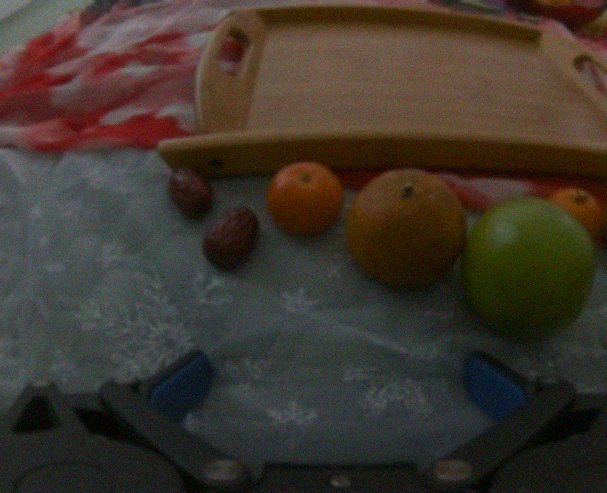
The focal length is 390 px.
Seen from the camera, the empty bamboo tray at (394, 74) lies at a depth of 0.273 meters.
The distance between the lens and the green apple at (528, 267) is 0.120 meters.
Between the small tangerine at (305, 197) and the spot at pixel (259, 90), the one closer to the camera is the small tangerine at (305, 197).
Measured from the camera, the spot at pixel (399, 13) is 0.346 meters away.
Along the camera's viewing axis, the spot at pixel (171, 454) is 0.063 meters out.
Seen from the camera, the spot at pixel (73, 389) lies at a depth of 0.135 meters.
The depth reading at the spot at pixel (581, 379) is 0.126 meters.
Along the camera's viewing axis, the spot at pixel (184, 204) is 0.186 meters out.
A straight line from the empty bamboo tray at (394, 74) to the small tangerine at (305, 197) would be 0.165 meters long.
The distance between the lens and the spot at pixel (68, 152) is 0.244 meters.
